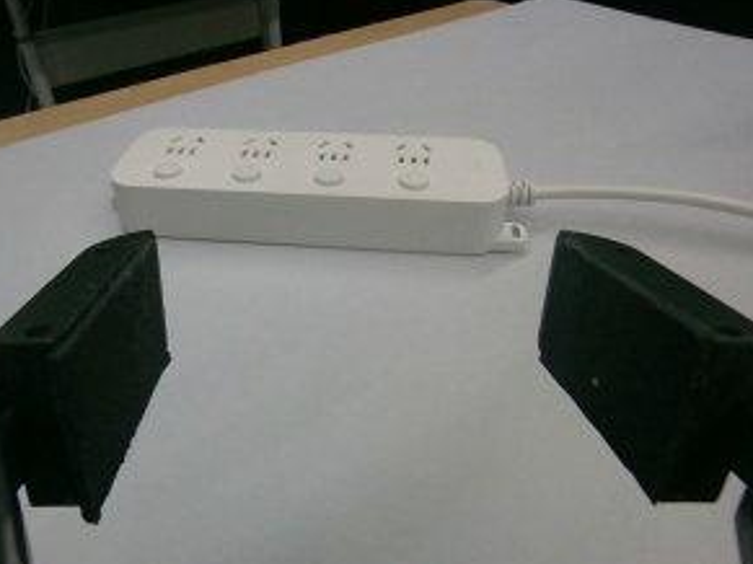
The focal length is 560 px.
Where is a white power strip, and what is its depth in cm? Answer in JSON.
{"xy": [363, 192], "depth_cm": 27.5}
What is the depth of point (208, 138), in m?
0.323
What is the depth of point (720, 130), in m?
0.382
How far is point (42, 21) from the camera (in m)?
1.590
